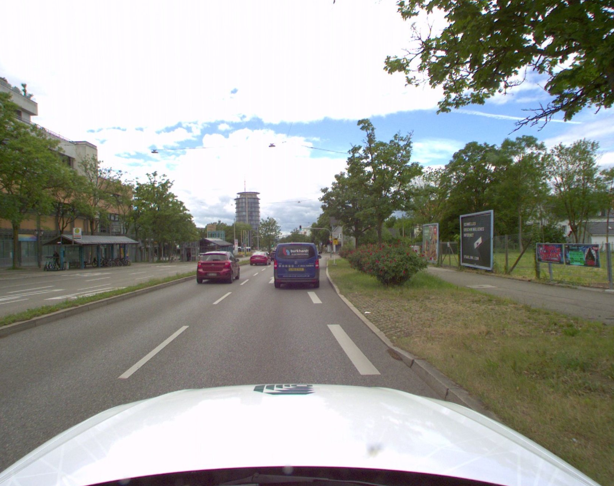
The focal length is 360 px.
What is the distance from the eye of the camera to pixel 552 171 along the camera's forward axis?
52.0 meters

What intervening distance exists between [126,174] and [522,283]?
4656cm

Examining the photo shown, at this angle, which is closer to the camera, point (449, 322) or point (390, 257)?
point (449, 322)

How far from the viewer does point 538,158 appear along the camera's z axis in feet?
172

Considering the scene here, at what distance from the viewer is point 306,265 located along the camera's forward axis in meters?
14.0

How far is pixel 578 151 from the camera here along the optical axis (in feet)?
152

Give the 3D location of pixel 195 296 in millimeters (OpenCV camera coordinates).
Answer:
(-3842, 1809, 11986)

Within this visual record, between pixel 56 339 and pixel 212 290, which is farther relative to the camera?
pixel 212 290

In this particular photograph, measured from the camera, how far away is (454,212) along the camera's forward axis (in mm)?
53260

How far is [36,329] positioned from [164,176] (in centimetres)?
5256

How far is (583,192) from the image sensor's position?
46237 mm

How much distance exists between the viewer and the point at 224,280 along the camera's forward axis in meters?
16.3

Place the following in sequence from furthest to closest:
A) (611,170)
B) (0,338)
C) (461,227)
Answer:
(611,170)
(461,227)
(0,338)

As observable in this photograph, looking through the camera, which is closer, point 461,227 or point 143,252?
point 461,227

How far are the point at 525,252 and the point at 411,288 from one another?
603 cm

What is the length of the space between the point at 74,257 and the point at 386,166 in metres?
34.3

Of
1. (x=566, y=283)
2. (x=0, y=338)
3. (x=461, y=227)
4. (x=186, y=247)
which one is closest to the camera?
(x=0, y=338)

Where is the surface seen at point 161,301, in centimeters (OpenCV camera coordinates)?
(-454, 178, 1076)

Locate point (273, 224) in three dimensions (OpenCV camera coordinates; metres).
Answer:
(-6.60, -3.30, 65.99)

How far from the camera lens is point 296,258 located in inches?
550

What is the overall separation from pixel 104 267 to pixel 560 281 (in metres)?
40.7

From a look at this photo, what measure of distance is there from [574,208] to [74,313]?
60159 mm

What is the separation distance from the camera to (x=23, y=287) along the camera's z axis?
1856 cm
